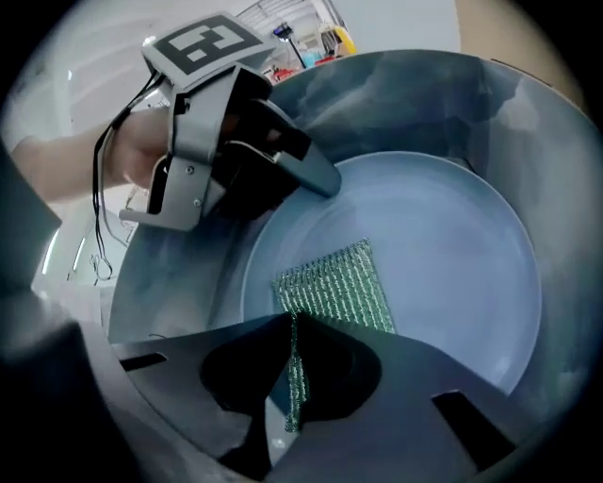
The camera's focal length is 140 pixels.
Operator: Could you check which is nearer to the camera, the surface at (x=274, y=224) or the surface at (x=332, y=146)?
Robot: the surface at (x=274, y=224)
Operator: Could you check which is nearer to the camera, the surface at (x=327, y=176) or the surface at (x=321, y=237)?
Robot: the surface at (x=327, y=176)
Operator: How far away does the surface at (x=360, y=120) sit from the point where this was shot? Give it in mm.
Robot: 121mm
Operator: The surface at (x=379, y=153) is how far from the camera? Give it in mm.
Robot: 117mm
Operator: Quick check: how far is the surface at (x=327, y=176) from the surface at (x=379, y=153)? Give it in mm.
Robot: 63mm
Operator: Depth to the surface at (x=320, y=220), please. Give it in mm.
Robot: 146mm
